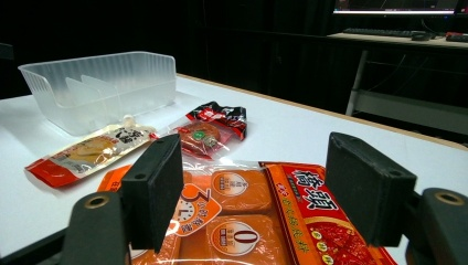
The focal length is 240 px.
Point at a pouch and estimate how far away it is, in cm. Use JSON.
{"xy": [88, 150], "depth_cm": 31.1}
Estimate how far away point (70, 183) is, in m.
0.272
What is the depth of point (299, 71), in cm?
221.0
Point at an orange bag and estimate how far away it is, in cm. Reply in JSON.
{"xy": [248, 221], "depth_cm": 20.4}
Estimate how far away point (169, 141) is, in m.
0.091
